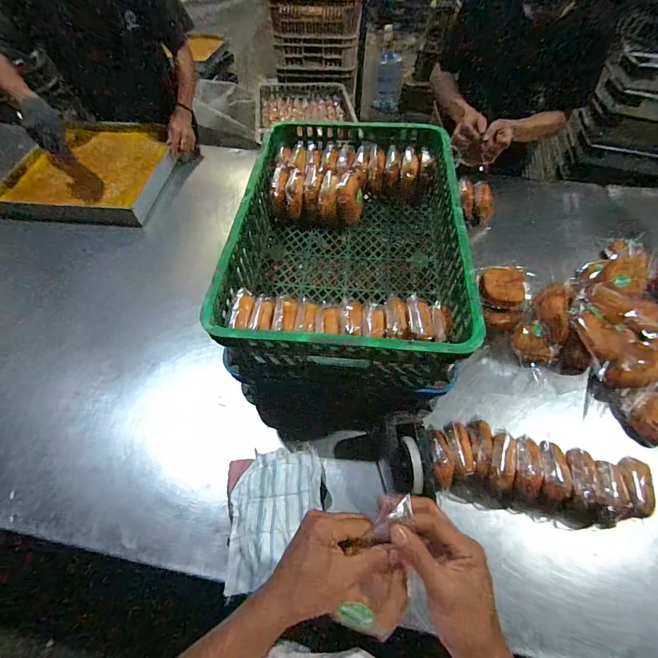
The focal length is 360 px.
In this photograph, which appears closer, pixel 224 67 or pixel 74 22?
pixel 74 22

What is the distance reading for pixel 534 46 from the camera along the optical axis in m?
0.993

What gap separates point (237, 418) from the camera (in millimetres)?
708

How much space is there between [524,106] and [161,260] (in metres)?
1.187

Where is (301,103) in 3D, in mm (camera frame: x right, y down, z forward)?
(-120, -987, 1557)

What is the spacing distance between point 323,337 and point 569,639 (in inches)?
23.19

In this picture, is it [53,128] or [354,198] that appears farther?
[53,128]

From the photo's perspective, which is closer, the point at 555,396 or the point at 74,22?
the point at 555,396

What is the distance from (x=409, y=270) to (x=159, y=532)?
0.661m

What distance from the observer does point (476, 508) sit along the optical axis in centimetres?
61.1

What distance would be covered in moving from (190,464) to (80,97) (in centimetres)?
113.3

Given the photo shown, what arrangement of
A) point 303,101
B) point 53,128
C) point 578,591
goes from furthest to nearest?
point 303,101 > point 53,128 > point 578,591

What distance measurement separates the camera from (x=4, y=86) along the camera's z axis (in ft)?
3.035

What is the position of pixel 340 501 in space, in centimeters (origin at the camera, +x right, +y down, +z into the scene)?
(2.0, 30.3, 62.6)

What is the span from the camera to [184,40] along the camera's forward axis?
3.748 ft

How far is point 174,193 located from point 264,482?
87.7cm

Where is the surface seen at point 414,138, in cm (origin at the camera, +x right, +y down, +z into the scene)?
(20.0, -44.5, 82.8)

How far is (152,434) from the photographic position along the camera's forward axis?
2.211ft

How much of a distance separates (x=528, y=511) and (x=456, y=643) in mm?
353

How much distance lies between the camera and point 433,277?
0.713m

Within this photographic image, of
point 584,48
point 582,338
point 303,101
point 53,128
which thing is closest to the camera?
point 582,338

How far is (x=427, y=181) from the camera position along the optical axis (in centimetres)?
81.2

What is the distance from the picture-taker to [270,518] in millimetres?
596
